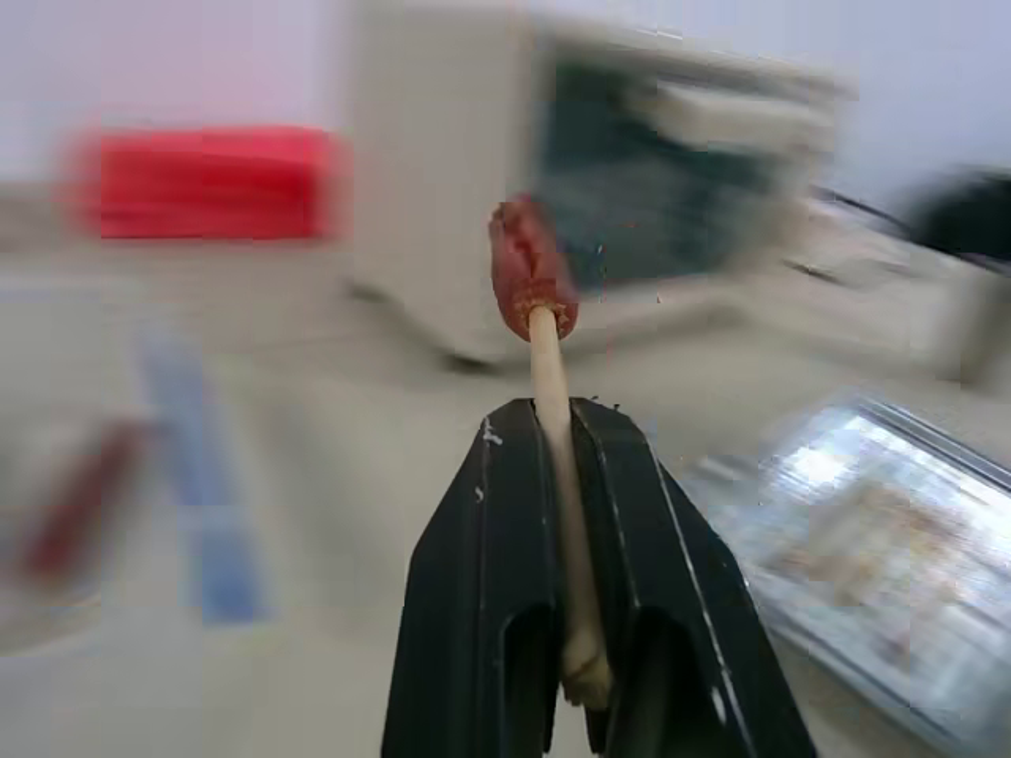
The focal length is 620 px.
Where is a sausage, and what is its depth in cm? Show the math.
Location: (531, 270)
Edge pixels: (493, 286), (562, 258)
Size in pixels = sqrt((562 - 493)^2 + (286 - 258)^2) = 74 px
Physical size: about 1.7 cm
Distance = focal length * physical size / size in pixels = 620 * 1.7 / 74 = 14.2 cm
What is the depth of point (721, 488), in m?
0.279
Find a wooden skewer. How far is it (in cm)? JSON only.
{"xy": [556, 458], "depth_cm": 8.4}
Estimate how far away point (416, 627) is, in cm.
6.0
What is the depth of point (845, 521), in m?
0.269
